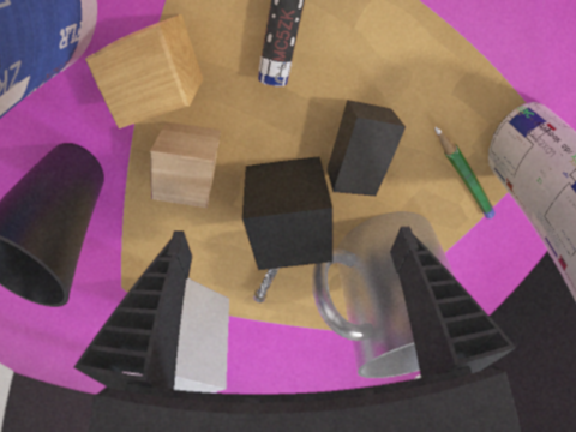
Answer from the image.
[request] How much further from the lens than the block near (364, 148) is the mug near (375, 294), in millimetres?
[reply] 33 millimeters
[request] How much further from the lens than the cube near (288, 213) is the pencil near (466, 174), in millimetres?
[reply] 34 millimeters
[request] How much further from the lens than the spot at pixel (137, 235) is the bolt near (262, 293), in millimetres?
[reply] 49 millimeters
